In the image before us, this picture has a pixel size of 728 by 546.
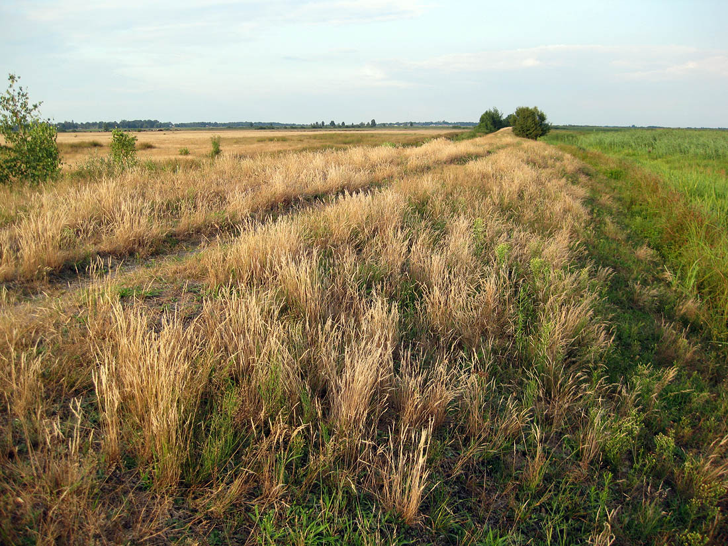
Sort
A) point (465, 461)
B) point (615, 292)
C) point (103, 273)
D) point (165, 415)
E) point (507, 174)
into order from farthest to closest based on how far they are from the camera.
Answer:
point (507, 174) > point (615, 292) > point (103, 273) > point (465, 461) > point (165, 415)

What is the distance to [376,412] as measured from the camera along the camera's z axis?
2744 millimetres

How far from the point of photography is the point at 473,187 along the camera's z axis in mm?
10391

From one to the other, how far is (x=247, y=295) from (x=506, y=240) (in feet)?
14.4

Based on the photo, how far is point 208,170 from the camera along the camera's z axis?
10.7 m

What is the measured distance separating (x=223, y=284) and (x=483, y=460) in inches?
112

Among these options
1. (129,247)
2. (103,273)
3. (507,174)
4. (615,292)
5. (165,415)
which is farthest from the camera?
(507,174)

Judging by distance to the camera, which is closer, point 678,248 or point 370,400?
point 370,400

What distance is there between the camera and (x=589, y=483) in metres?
2.82

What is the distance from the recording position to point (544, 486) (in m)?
2.69

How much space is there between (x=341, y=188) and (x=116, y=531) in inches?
353

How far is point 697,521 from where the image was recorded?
9.19 ft

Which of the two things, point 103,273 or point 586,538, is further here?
point 103,273

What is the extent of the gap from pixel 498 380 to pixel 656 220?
1088 cm

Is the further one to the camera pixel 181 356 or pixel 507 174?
pixel 507 174

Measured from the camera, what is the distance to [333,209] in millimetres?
6539

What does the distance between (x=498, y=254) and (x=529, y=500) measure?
3.28m

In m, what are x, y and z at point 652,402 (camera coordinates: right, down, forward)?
(2.59, 1.16, 3.70)

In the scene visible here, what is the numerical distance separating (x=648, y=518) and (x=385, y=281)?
2826 mm

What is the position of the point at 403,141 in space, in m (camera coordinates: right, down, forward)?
(4.95, -16.56, 51.81)

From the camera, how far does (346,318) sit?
3744 mm

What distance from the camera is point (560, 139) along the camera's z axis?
185 ft

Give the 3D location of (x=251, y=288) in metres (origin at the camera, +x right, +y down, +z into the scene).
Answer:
(-1.13, 0.16, 4.16)
